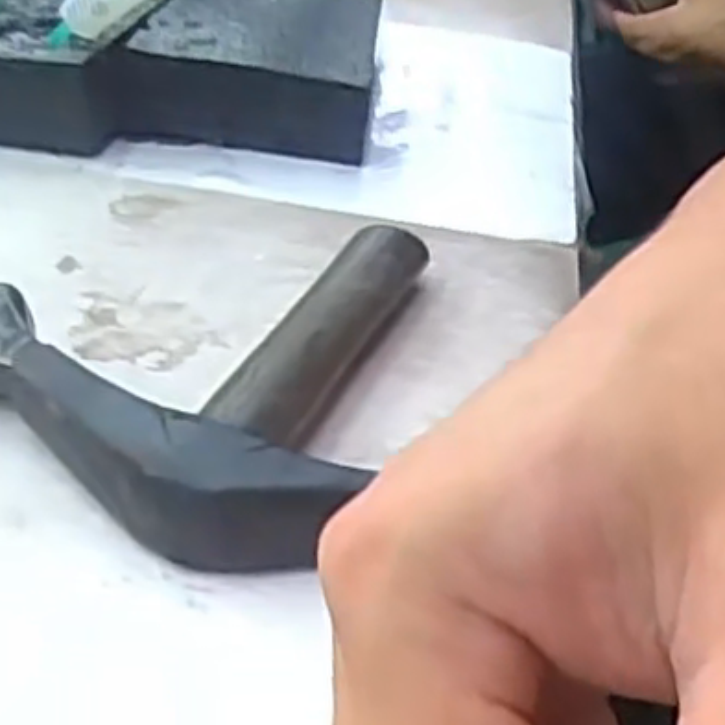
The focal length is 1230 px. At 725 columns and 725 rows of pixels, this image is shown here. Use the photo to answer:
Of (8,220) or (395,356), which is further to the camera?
(8,220)

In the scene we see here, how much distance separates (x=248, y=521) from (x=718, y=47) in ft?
1.793

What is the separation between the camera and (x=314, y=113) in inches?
16.60

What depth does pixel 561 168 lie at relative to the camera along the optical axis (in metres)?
0.436

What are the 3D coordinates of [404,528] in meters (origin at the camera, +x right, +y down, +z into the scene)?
(0.006, 0.022, 0.166)

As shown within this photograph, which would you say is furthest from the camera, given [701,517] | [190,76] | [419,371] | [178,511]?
[190,76]

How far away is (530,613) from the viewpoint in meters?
0.162

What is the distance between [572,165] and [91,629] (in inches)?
9.98

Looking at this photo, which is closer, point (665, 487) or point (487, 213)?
point (665, 487)

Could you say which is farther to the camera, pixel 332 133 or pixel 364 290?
pixel 332 133

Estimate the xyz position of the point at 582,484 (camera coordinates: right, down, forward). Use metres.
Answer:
(0.028, 0.016, 0.159)

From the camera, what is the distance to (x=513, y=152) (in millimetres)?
451

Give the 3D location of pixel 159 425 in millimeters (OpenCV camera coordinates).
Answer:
(-45, 14, 277)

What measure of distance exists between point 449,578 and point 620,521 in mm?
23

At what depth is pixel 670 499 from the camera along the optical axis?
15.7 centimetres

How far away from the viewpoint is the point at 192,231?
0.387 meters

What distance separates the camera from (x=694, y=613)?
6.06 inches

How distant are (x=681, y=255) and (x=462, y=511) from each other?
0.054m

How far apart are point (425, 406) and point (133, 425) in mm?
82

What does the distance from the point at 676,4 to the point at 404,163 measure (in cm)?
36.4

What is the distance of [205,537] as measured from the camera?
0.269 metres

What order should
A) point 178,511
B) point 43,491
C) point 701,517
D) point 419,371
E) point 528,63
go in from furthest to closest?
point 528,63, point 419,371, point 43,491, point 178,511, point 701,517

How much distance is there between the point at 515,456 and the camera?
16.4 cm
